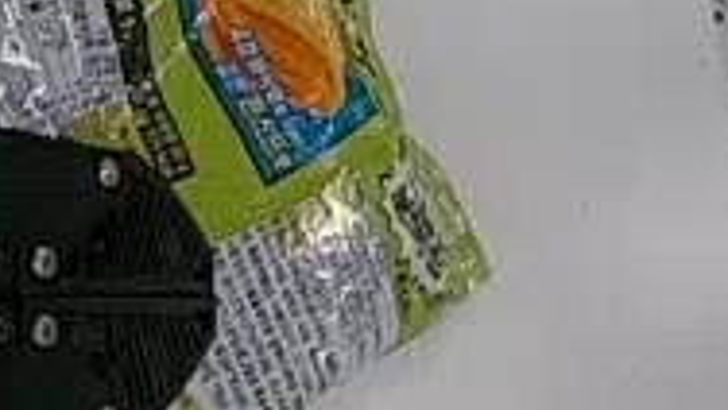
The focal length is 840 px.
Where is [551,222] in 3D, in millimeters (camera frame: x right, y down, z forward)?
(87, 8, 383)

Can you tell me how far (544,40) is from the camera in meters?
0.406

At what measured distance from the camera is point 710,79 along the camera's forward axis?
525 millimetres

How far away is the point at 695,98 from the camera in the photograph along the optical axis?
1.651 ft

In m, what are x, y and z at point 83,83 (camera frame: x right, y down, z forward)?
(-0.067, -0.029, 0.218)

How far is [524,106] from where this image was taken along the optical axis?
385 millimetres

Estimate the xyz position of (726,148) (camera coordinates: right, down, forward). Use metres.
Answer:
(0.233, -0.037, 0.523)

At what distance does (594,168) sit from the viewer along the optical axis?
41.6 cm

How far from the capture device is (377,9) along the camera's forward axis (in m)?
0.335

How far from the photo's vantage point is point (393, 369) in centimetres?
30.3

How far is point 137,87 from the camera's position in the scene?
22.6 cm

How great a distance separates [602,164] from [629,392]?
0.382ft

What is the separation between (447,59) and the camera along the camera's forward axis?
35.7cm
